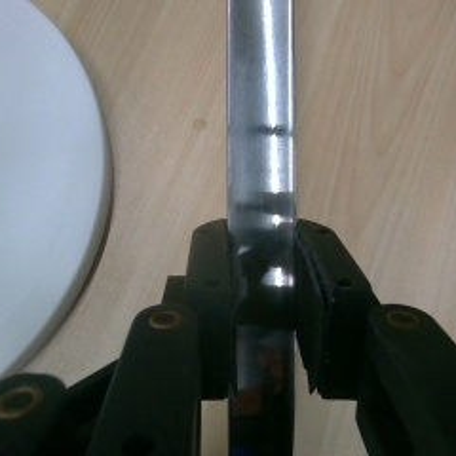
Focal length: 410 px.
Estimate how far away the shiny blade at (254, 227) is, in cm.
8.8
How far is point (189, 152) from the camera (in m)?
0.182
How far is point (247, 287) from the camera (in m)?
0.089
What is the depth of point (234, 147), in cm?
8.7
